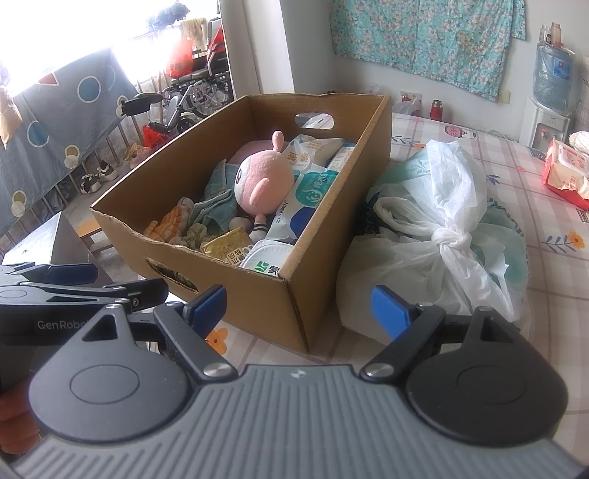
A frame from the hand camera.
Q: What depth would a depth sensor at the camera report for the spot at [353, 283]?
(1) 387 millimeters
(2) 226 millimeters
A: 2
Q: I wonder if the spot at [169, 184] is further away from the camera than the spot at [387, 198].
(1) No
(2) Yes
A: 2
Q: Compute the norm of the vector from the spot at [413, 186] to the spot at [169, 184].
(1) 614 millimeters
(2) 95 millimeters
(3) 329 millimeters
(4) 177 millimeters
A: 3
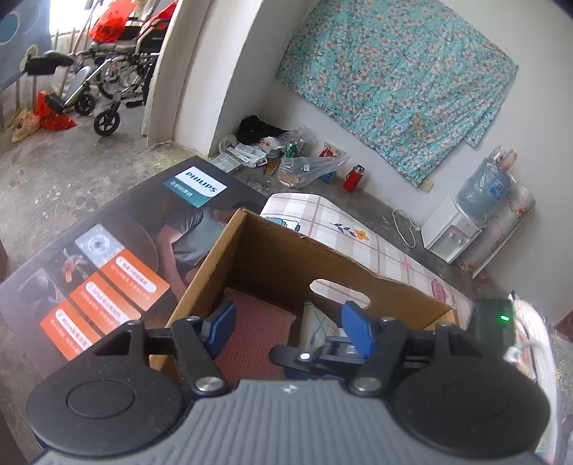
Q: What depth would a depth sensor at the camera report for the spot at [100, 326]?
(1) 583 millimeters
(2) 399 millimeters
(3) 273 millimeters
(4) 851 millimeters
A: 3
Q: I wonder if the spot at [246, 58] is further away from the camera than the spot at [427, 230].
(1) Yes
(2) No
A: 2
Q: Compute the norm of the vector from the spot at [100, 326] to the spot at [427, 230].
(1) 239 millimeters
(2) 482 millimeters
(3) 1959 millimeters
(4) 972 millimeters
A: 3
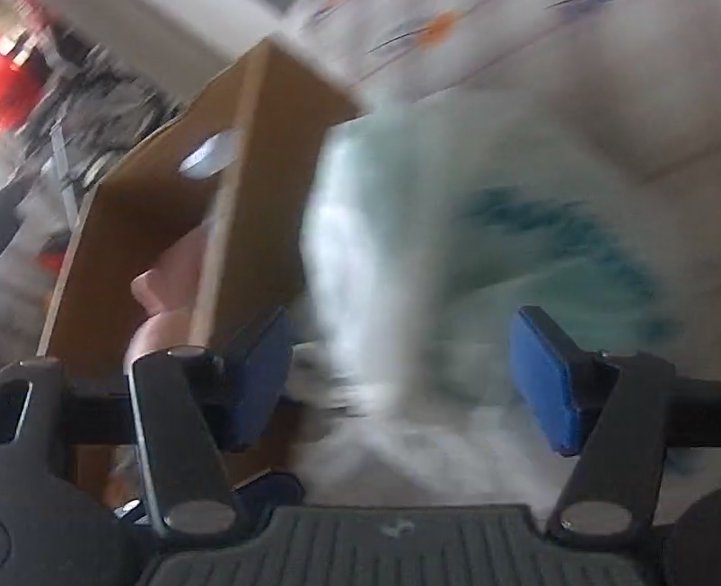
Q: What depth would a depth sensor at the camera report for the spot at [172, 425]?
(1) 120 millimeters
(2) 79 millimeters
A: 2
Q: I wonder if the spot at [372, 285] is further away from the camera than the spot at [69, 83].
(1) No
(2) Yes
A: 1
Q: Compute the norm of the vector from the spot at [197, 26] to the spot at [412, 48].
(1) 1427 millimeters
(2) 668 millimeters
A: 1
